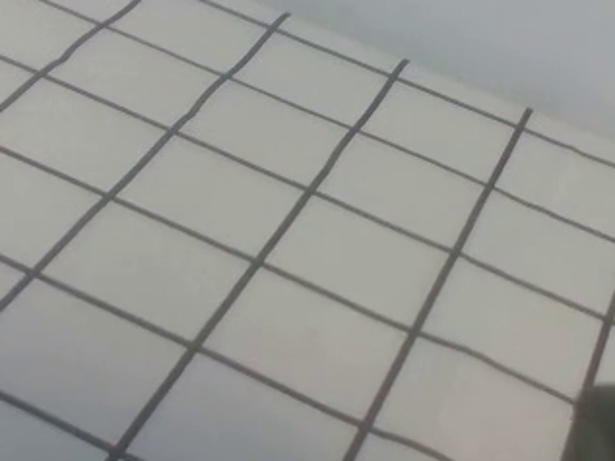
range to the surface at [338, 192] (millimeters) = 352
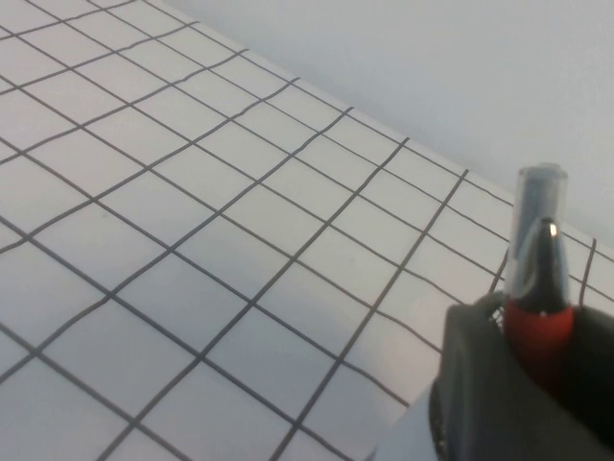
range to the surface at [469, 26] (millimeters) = 364
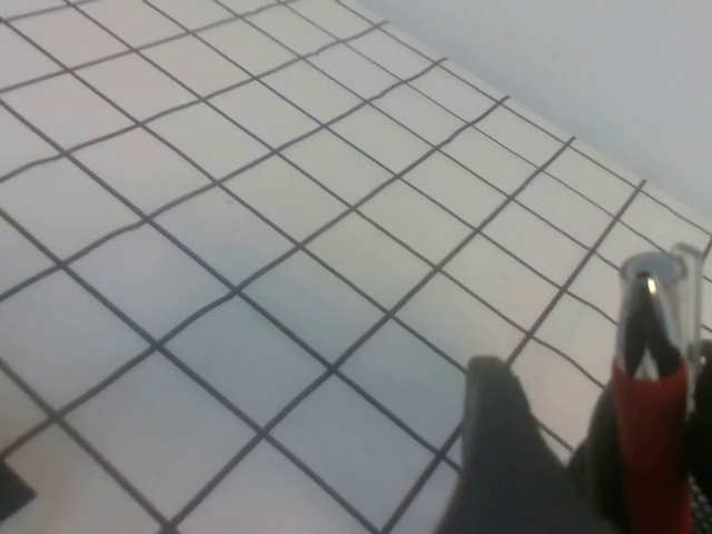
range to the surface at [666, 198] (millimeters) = 384
